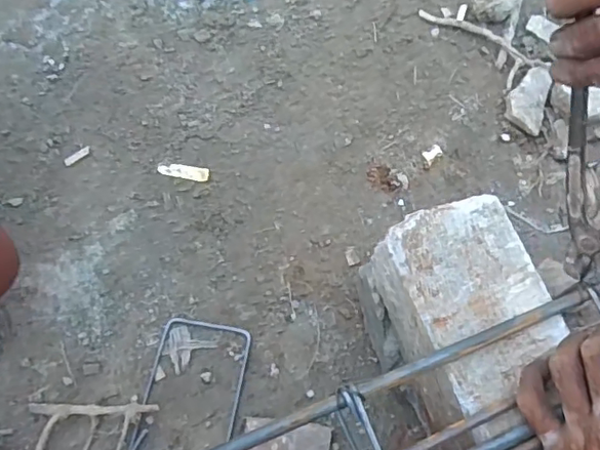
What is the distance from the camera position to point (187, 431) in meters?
0.590

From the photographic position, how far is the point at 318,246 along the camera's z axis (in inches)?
25.19

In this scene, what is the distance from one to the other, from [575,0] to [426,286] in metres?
0.220

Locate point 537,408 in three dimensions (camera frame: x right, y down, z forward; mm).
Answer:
(154, 118, 365)

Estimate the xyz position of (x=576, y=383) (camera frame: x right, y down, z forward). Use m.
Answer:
(0.173, 0.099, 0.350)

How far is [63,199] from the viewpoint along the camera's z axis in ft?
2.180

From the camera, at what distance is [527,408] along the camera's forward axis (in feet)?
1.207

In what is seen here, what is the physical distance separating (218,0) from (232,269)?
1.197 ft

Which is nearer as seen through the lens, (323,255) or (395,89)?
(323,255)

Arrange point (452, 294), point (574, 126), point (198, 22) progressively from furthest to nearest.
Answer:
point (198, 22) > point (452, 294) > point (574, 126)

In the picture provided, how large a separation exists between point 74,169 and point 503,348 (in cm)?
50.9

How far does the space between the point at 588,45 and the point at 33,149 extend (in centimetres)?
60.8

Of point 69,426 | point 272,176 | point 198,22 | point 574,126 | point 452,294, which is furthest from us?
point 198,22

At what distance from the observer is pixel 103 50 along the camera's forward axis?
2.404 ft

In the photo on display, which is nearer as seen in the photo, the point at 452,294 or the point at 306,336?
the point at 452,294

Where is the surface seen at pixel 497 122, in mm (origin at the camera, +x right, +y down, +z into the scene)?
(244, -126, 682)

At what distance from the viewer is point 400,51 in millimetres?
719

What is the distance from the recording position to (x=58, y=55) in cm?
73.4

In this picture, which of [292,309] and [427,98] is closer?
[292,309]

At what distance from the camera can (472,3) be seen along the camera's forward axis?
28.59 inches

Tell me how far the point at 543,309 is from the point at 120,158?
493mm

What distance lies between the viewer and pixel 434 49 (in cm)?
71.8

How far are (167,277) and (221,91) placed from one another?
0.236m
